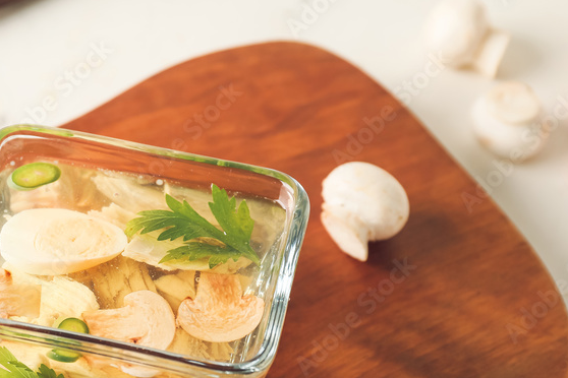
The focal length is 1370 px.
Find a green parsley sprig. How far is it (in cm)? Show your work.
Pixel: (201, 230)
Endpoints: (127, 223), (252, 235)
Size in the image = √((252 − 127)² + (235 − 223)²) = 126 px
Actual size ≈ 4.1 cm
Distance = focal length × actual size / size in the image = 1370 × 4.1 / 126 = 44.6 cm
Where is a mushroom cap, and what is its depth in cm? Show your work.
Pixel: (135, 320)
Endpoints: (83, 320), (174, 321)
Size in the image = √((174 − 83)² + (321 − 320)²) = 91 px
Actual size ≈ 2.9 cm
Distance = focal length × actual size / size in the image = 1370 × 2.9 / 91 = 43.7 cm
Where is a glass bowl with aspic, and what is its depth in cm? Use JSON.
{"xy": [119, 287], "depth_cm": 44.2}
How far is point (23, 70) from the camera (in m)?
0.640
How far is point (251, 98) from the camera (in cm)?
57.9
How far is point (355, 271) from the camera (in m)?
0.526
